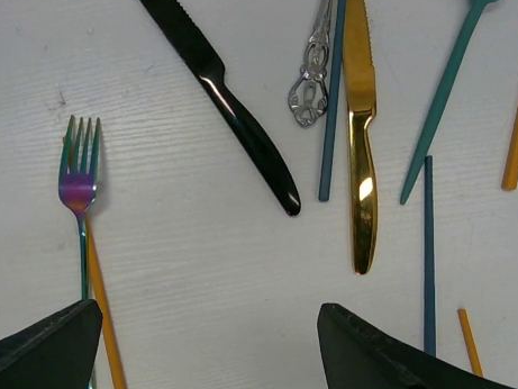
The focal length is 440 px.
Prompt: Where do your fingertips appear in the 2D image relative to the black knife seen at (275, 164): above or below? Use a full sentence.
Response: The fingertips appear below the black knife seen at (275, 164) in the 2D image.

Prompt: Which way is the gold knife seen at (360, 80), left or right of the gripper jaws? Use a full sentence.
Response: Relative to the end effector, the gold knife seen at (360, 80) falls on the right.

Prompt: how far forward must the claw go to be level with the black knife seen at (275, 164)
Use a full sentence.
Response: Looking down the gripper's axis, the fingertips are behind the black knife seen at (275, 164) by 141 mm.

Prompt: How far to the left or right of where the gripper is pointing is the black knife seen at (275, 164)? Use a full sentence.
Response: Measured sideways from the fingers, the position of the black knife seen at (275, 164) is 37 mm right.

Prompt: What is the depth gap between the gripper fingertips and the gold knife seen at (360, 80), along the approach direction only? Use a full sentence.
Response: Depth-wise, along the approach, the gold knife seen at (360, 80) lies in front of the fingers by 181 mm.

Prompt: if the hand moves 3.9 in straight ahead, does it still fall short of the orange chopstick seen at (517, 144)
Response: Yep

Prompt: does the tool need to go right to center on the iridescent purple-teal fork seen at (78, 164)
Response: Nope

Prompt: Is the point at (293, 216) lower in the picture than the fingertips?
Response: Nope.

